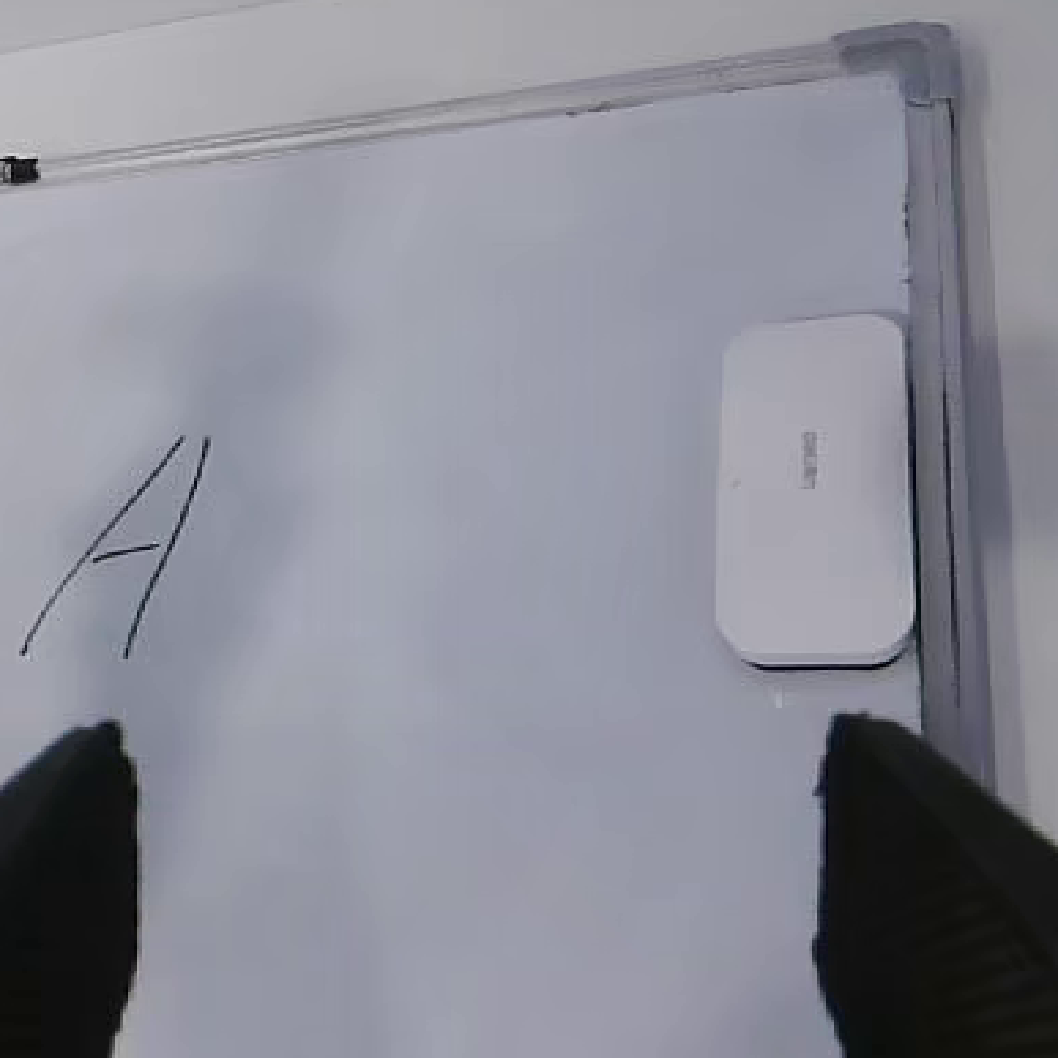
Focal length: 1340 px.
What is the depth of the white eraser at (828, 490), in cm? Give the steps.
Physical size ≈ 6.3 cm
Edges: (720, 490), (909, 490)
Size in the image = 909 - 720 = 189 px
Distance = focal length × physical size / size in the image = 1340 × 6.3 / 189 = 44.7 cm
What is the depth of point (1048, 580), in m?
0.443
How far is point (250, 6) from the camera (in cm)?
72.6
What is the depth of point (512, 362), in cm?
55.4
